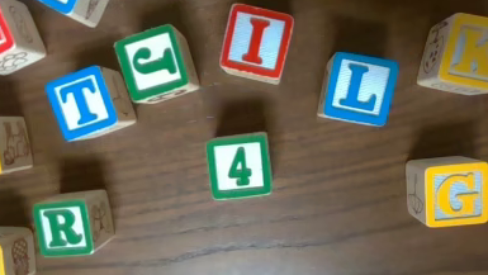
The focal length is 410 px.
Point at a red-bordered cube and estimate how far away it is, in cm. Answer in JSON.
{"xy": [260, 27], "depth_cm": 19.0}
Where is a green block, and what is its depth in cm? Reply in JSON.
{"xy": [240, 167], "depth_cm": 20.3}
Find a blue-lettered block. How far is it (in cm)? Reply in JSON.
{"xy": [361, 76], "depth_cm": 19.0}
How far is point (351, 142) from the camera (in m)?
0.226
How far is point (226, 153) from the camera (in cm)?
20.2
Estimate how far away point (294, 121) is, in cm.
22.6
